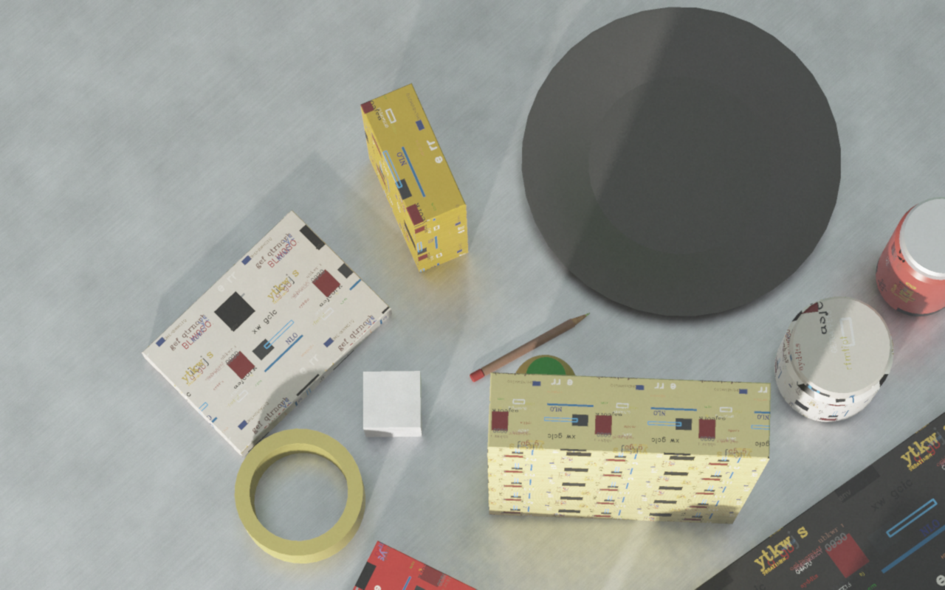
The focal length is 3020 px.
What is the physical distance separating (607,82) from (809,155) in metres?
0.172

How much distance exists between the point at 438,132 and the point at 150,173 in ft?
0.768

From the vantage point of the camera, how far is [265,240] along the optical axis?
239.2cm

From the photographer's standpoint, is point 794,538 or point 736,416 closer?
point 736,416

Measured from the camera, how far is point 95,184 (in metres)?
2.428

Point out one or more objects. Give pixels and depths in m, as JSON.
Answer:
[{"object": "plate", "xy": [681, 161], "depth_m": 2.423}]

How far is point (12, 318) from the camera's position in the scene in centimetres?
240.6

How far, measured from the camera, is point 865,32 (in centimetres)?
244.9

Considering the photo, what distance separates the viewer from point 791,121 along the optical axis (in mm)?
2422

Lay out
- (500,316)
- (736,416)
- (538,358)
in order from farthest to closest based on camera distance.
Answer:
(500,316)
(538,358)
(736,416)

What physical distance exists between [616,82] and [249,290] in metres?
0.341

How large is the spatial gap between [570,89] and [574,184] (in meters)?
0.077

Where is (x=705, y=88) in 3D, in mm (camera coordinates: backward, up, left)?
(-2436, 166, -188)

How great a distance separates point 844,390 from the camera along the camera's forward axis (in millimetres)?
2282

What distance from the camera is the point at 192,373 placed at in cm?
237.0

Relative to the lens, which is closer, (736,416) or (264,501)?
(736,416)

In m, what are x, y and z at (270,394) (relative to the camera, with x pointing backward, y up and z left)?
(-2.367, -0.078, 0.158)

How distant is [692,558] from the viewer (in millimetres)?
2361
